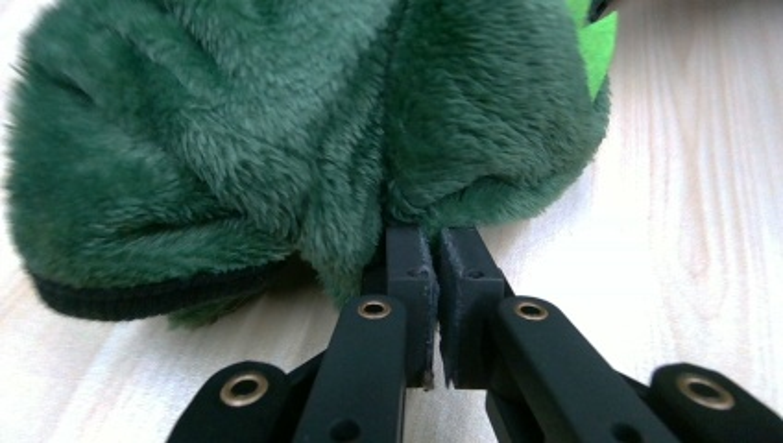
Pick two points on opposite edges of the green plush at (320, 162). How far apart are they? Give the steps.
True size ≈ 12.2 cm
Edge pixels: (12, 162), (588, 162)
Apparent size = 588 - 12 = 576 px
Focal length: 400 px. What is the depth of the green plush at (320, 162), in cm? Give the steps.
Depth = focal length × true size / apparent size = 400 × 12.2 / 576 = 8.5 cm
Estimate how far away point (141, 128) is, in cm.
9.0
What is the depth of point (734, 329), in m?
0.117
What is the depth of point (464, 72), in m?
0.083
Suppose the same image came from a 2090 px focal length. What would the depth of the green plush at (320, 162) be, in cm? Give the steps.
Depth = focal length × true size / apparent size = 2090 × 12.2 / 576 = 44.3 cm
